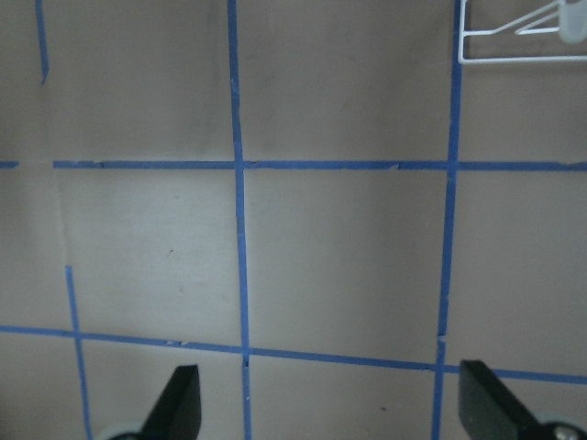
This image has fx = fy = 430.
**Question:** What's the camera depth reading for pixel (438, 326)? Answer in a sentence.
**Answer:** As far as I can tell, pixel (438, 326) is 49.4 cm from the camera.

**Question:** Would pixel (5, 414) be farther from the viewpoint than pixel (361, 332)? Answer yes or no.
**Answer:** Yes.

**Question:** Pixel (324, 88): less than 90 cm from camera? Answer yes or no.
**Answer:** Yes.

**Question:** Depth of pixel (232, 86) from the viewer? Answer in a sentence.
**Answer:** The distance from the camera to pixel (232, 86) comes out to 48.4 cm.

